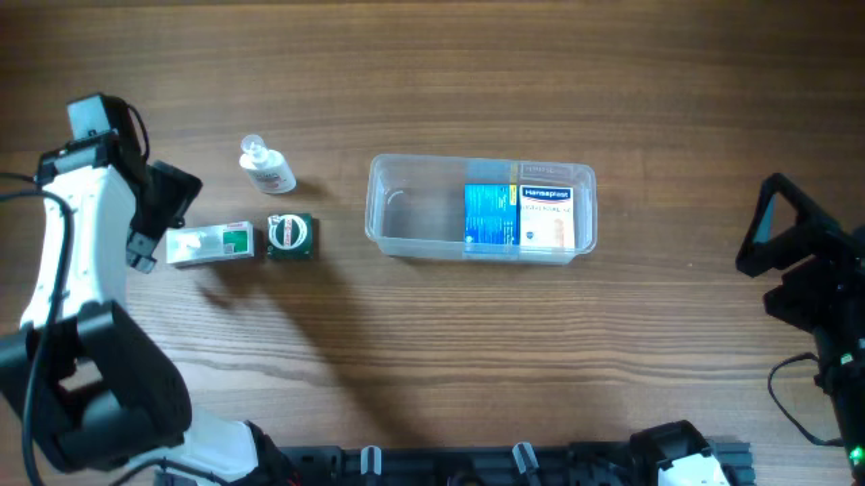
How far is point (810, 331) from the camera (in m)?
0.43
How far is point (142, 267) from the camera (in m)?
0.76
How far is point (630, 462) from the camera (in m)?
0.71
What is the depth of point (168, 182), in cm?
75.4
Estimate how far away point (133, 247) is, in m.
0.73
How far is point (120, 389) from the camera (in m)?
0.43
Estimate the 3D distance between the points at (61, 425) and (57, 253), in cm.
13.4
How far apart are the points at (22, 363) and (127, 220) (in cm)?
17.9
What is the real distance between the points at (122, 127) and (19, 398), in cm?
33.5
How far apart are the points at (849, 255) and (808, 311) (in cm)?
5.2
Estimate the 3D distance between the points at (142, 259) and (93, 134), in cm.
18.3
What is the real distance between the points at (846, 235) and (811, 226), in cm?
2.4
